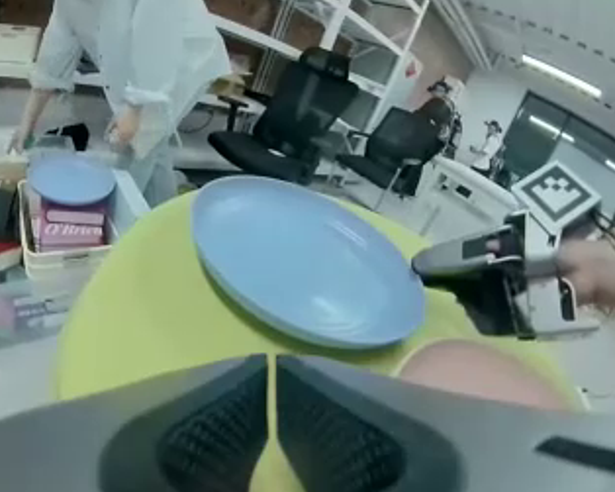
1. Depth of the surface at [382, 93] from the viewer?
About 2.48 m.
2. Estimate how far from the lens the surface at [128, 320] is.
About 0.17 m.
3. Which is the closer of the two, the surface at [94, 87] or the surface at [390, 204]?
The surface at [94, 87].
